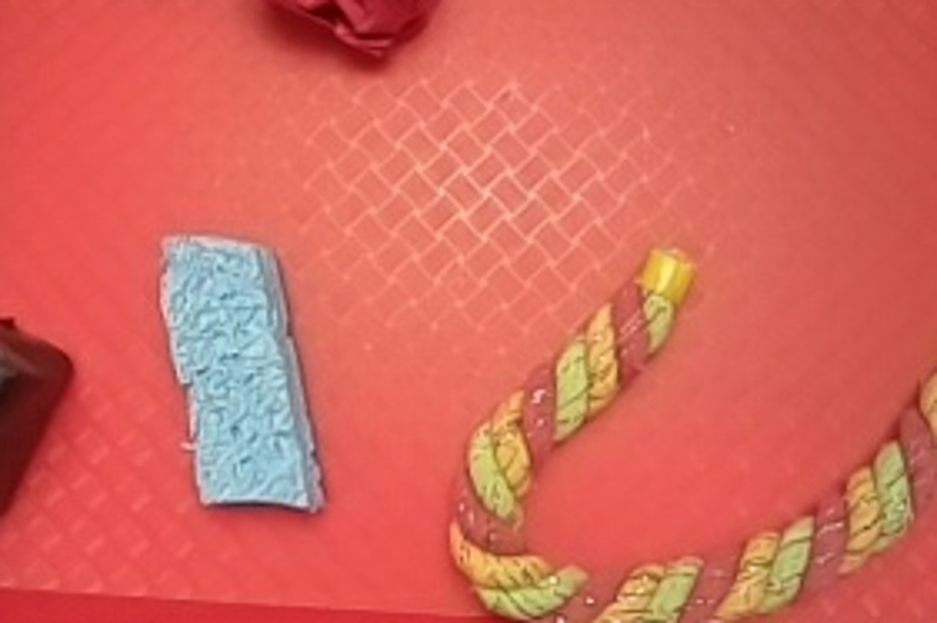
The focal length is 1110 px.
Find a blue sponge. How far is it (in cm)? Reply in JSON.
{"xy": [238, 371], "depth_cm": 27.4}
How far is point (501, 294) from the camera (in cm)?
29.2
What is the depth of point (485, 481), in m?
0.272
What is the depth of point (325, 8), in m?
0.278
